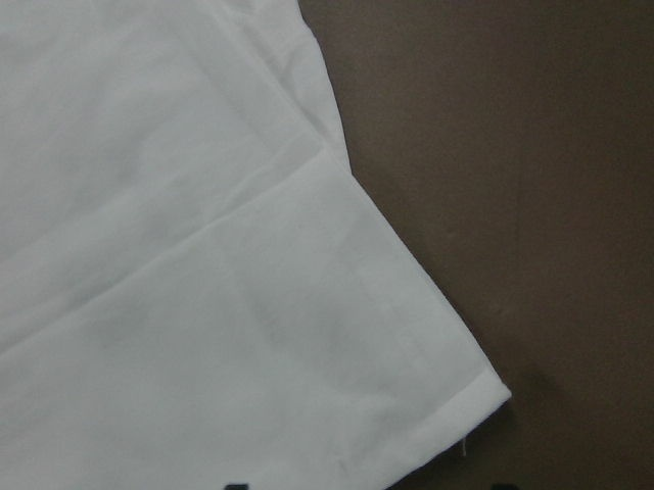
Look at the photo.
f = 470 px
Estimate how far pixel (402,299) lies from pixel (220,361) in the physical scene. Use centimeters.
7.9

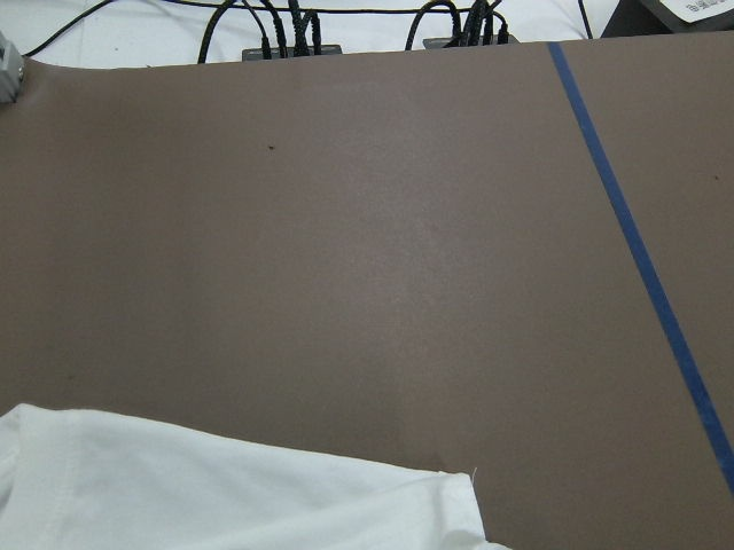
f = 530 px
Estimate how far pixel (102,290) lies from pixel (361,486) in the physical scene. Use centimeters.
17.3

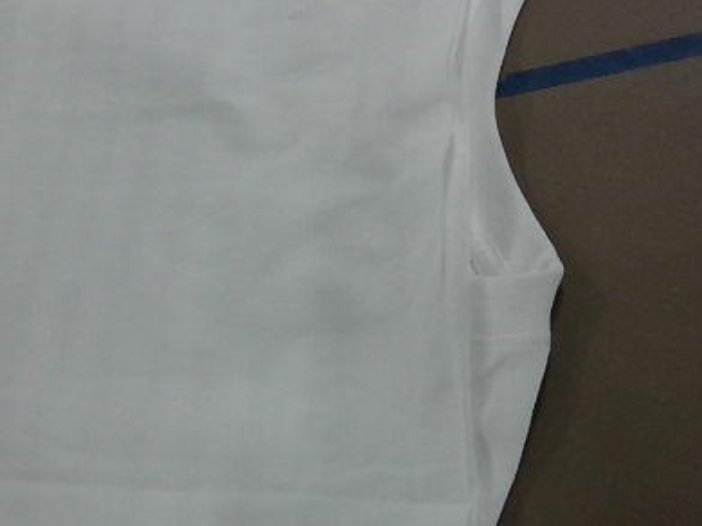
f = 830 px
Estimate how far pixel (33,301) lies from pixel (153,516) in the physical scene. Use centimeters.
11.5

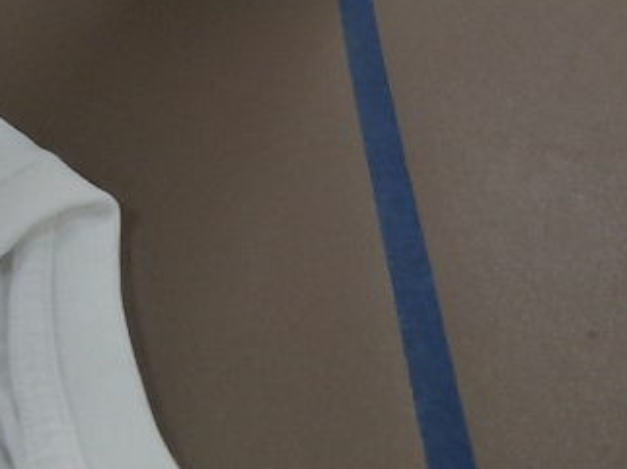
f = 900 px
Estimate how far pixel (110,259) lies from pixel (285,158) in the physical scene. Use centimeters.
5.3

